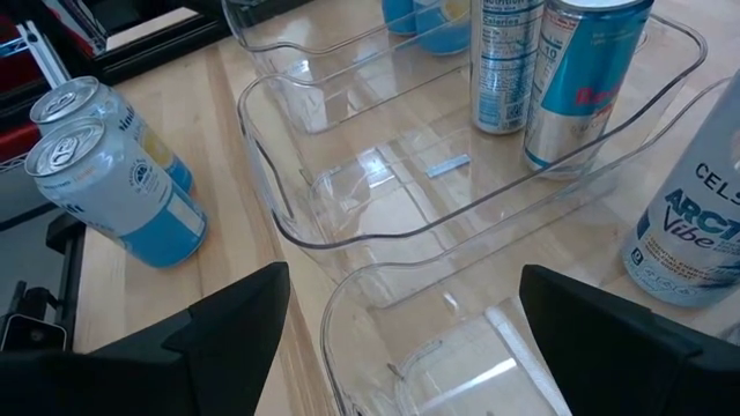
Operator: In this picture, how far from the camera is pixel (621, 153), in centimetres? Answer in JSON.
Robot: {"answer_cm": 29.7}
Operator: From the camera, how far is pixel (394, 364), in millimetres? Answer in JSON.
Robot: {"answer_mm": 238}
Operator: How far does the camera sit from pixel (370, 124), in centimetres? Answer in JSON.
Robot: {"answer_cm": 38.1}
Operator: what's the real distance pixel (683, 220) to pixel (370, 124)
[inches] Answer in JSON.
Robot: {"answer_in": 10.6}
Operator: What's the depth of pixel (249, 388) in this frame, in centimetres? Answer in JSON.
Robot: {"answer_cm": 8.0}
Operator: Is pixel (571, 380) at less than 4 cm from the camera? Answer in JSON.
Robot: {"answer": false}
